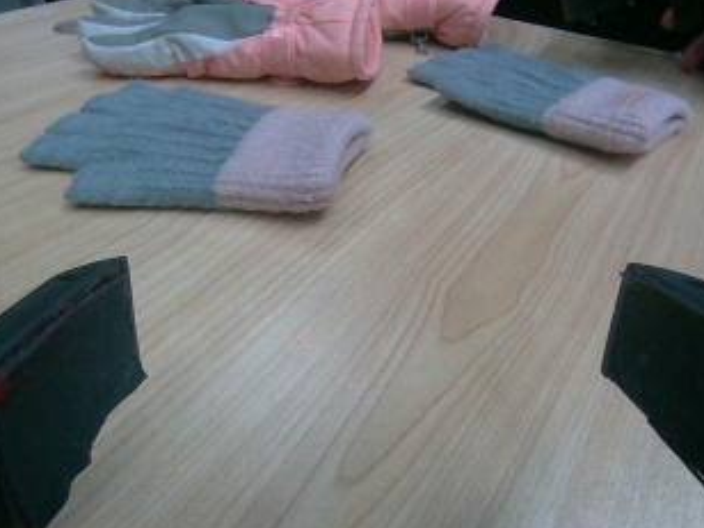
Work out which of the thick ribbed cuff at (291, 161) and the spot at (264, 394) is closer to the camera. spot at (264, 394)
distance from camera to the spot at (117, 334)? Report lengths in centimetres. 8.2
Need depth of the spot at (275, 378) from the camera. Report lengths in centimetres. 14.9
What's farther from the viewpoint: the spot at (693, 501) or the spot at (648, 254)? spot at (648, 254)
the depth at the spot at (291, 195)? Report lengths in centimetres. 20.2
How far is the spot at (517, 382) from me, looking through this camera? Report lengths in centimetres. 15.5
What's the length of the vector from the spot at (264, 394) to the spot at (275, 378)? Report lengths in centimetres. 0.7
